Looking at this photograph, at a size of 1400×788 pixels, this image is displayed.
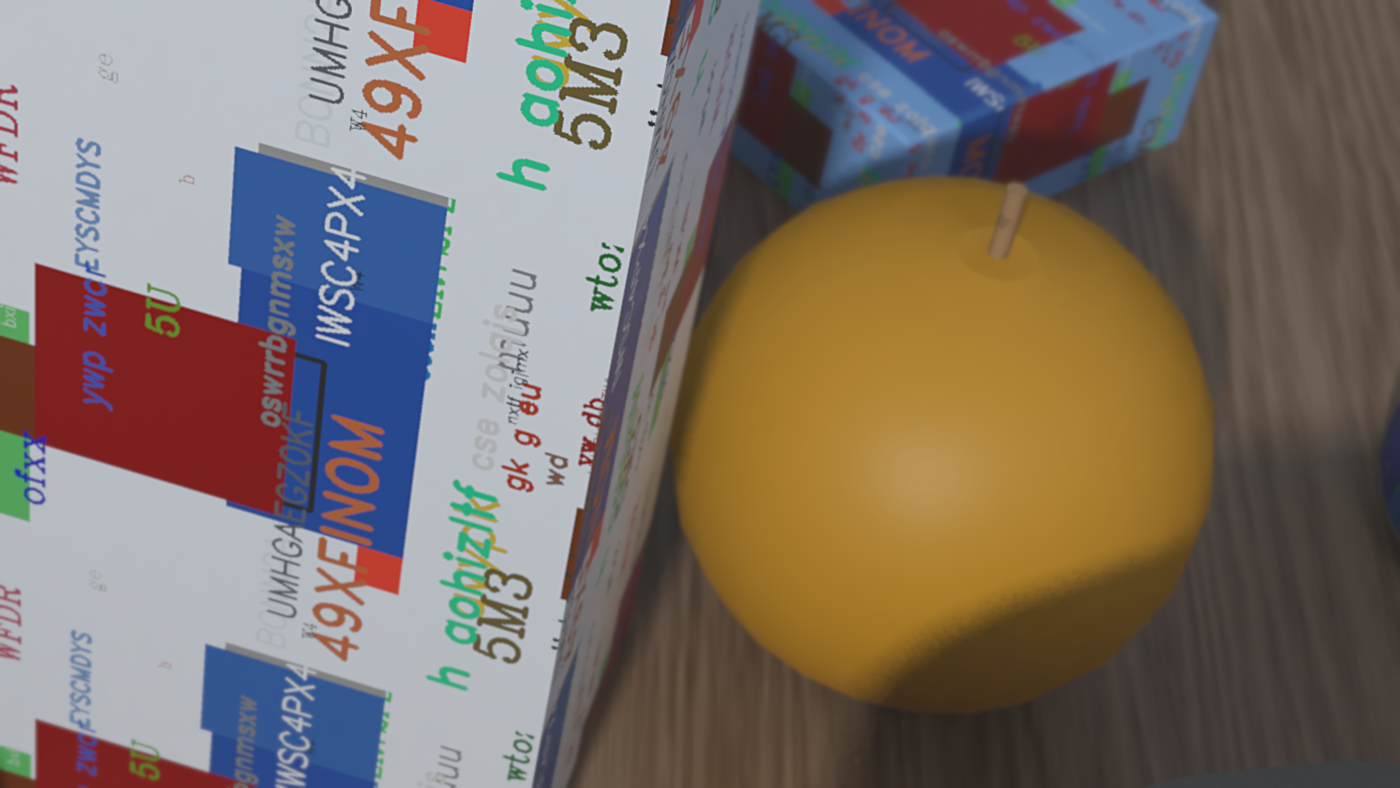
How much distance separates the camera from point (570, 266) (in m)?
0.260

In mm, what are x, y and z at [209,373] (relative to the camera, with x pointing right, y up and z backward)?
(-49, 2, -280)

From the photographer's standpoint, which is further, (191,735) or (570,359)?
(191,735)

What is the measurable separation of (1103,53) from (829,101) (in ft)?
0.157

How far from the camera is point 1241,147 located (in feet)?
1.570

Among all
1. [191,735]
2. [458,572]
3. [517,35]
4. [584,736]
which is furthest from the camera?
[584,736]

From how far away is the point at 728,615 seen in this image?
1.243 feet

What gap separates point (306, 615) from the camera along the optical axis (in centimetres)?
30.0

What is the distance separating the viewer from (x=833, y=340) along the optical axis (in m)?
0.334

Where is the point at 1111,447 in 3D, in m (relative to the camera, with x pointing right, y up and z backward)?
(0.049, -0.006, -0.333)

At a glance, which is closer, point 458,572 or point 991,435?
point 458,572

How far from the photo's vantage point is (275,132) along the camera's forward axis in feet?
0.847

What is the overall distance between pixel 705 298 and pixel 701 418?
0.269ft

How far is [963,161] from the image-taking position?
0.432 meters

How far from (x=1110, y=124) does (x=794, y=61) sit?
58mm

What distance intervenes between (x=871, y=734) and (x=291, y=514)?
0.106m

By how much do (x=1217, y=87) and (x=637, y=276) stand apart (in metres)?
0.247

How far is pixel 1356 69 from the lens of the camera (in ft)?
1.648

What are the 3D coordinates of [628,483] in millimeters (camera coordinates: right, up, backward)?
(-8, -10, -318)

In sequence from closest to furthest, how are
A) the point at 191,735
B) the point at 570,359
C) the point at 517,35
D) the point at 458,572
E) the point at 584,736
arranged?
the point at 517,35 < the point at 570,359 < the point at 458,572 < the point at 191,735 < the point at 584,736

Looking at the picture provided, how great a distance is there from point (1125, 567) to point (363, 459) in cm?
10.3

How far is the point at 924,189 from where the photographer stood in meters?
0.353

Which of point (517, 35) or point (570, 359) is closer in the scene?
point (517, 35)
